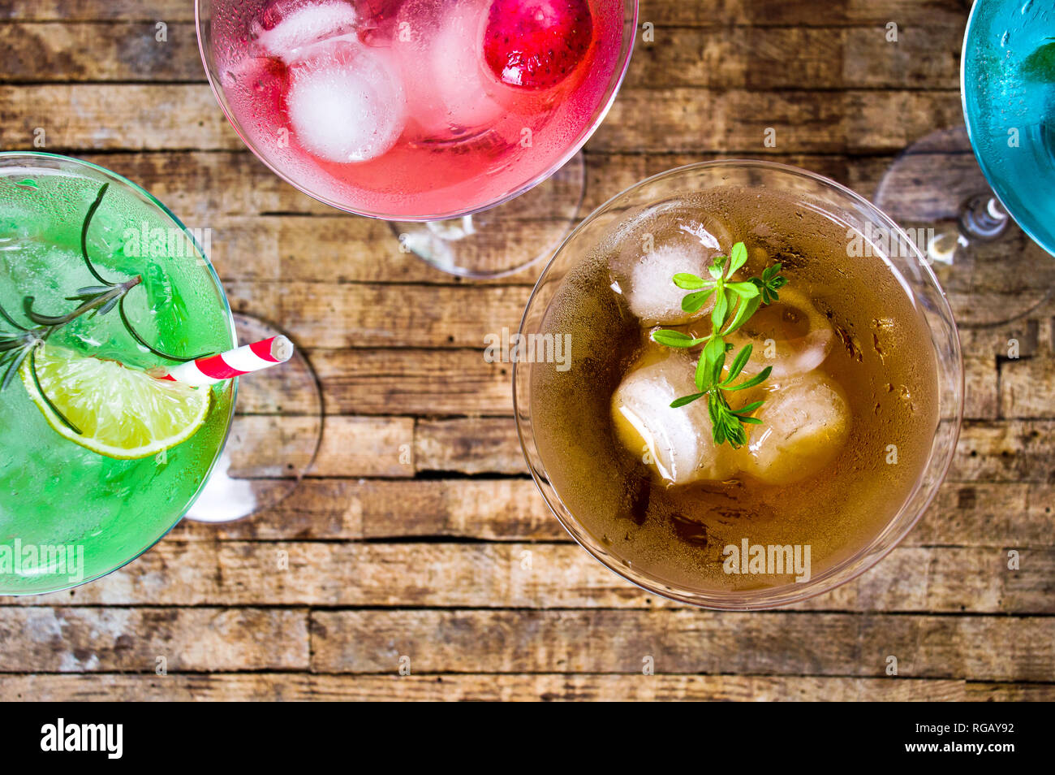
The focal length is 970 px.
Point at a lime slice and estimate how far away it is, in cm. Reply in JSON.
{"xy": [113, 404], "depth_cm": 23.3}
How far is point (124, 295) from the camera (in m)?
0.235
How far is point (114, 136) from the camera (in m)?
0.317
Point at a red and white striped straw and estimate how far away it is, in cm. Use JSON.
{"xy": [230, 363], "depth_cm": 21.4}
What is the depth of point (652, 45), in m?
0.313
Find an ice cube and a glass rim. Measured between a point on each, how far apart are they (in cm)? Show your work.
Ice cube: at (667, 423), depth: about 23.3 cm
Glass rim: at (768, 592), depth: about 23.8 cm
Gap in the image plane: about 4.9 cm
Depth gap = 23.8 - 23.3 = 0.5 cm
Straight-line distance = sqrt(gap in the image plane^2 + depth gap^2) = sqrt(4.9^2 + 0.5^2) = 4.9 cm
